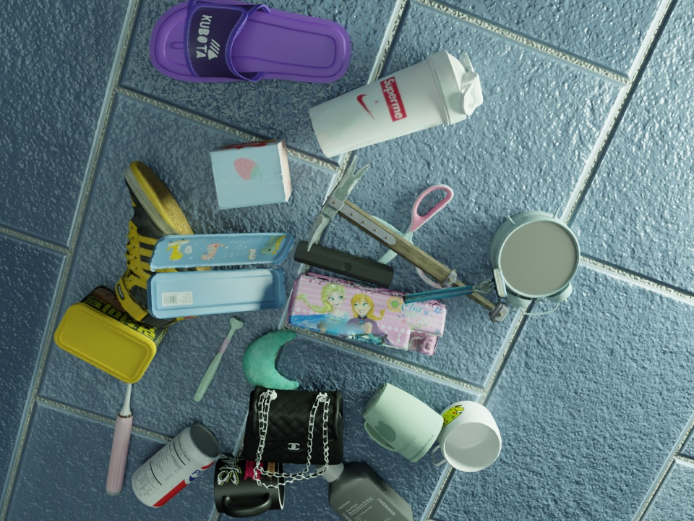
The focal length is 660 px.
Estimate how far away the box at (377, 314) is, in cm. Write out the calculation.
Edges: (291, 297), (443, 331)
True span across the view ≈ 22.9 cm
Span in the image = sqrt((443 - 291)^2 + (331 - 297)^2) = 156 px
Depth = focal length * true span / span in the image = 660 * 22.9 / 156 = 96.9 cm
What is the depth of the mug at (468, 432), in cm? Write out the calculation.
Edges: (468, 400), (468, 472)
True span across the view ≈ 11.2 cm
Span in the image = 472 - 400 = 72 px
Depth = focal length * true span / span in the image = 660 * 11.2 / 72 = 102.7 cm
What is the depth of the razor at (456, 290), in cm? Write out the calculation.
Edges: (403, 296), (505, 288)
True span across the view ≈ 14.4 cm
Span in the image = sqrt((505 - 403)^2 + (296 - 288)^2) = 102 px
Depth = focal length * true span / span in the image = 660 * 14.4 / 102 = 93.2 cm
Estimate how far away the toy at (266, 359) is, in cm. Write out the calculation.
Edges: (279, 329), (279, 389)
True span across the view ≈ 9.2 cm
Span in the image = 389 - 329 = 60 px
Depth = focal length * true span / span in the image = 660 * 9.2 / 60 = 101.2 cm
